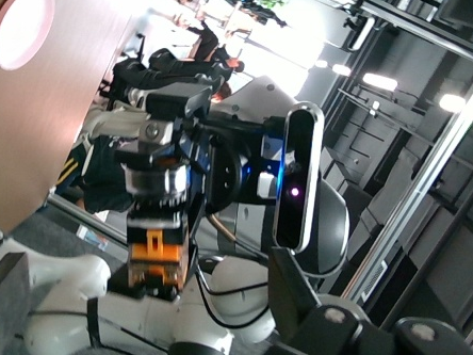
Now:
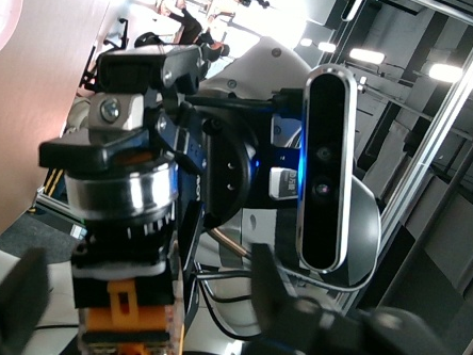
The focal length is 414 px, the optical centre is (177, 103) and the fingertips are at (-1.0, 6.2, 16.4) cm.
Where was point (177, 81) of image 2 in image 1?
[194, 112]
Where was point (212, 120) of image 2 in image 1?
[217, 137]
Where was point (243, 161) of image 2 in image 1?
[237, 167]
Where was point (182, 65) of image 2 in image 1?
[198, 101]
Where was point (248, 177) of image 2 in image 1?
[240, 179]
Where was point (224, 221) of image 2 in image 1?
[220, 209]
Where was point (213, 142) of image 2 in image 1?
[216, 152]
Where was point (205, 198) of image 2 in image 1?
[207, 191]
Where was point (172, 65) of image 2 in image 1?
[192, 102]
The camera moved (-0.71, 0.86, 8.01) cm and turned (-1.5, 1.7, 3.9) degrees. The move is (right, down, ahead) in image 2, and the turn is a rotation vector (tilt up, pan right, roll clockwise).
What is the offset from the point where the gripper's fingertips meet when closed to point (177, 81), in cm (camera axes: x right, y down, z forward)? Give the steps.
Match in image 1: (194, 112)
Lens distortion: small
With the camera's turn undone = (194, 112) rotated by (1.5, -1.7, -3.9) degrees = (182, 100)
Disparity in y = 100 - 81 = 19 px
Pixels from centre = 100 - 103 = -3 px
Depth = (focal length * move down - pixels from centre * move ahead) / disparity = (414 * 0.86 - (-3) * 8.01) / 19 = (356.04 - (-24.03)) / 19 = 380.07 / 19 = 20.0 cm
Right of the camera = (x - centre x) * depth / focal length = (177 - 177) * 20.0 / 414 = 0.0 cm
Down from the camera = (y - centre y) * depth / focal length = (81 - 103) * 20.0 / 414 = -1.1 cm
Offset = (right, down, depth) - fingertips = (0.0, -1.1, 20.0) - (-1.0, 6.2, 16.4) = (1.0, -7.3, 3.6) cm
Between the fingers? no
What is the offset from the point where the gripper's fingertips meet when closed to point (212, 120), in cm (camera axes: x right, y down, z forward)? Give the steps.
Match in image 1: (217, 137)
Lens distortion: small
With the camera's turn undone = (217, 137) rotated by (1.5, -1.7, -3.9) degrees = (206, 124)
Disparity in x = 206 - 212 = -6 px, too small to triangulate
Depth by eye: about 23.9 cm
Right of the camera = (x - centre x) * depth / focal length = (212 - 177) * 23.9 / 414 = 2.0 cm
Down from the camera = (y - centre y) * depth / focal length = (120 - 103) * 23.9 / 414 = 1.0 cm
Offset = (right, down, depth) - fingertips = (2.0, 1.0, 23.9) - (-1.0, 6.2, 16.4) = (3.0, -5.2, 7.5) cm
Between the fingers? no
